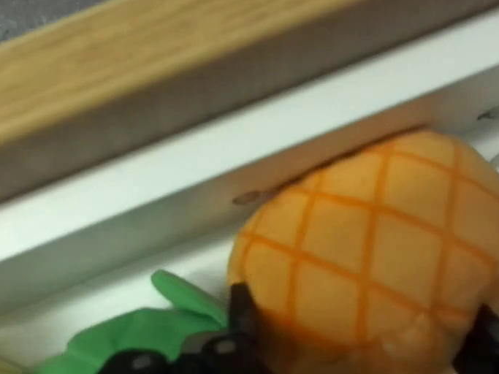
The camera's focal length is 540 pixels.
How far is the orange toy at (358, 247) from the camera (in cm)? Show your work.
Physical span ≈ 6.5 cm
Opposite edges: (286, 188), (465, 335)
Apparent span = sqrt((465 - 286)^2 + (335 - 188)^2) = 232 px
Depth = focal length * physical span / apparent span = 540 * 6.5 / 232 = 15.1 cm
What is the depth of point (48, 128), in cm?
10.3
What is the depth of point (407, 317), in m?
0.140
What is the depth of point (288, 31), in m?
0.100
